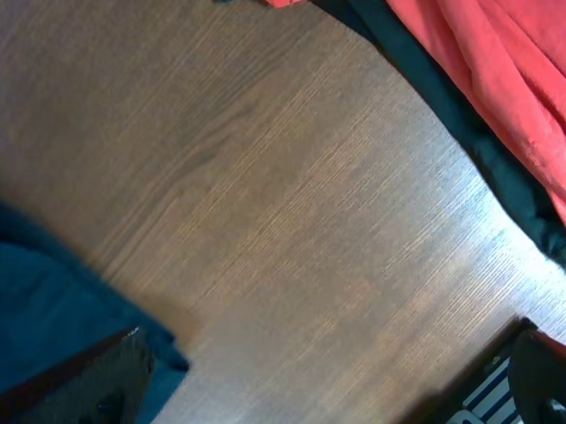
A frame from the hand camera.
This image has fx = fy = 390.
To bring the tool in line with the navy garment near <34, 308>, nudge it left.
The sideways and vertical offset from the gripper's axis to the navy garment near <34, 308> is 10.4 inches left and 6.2 inches down.
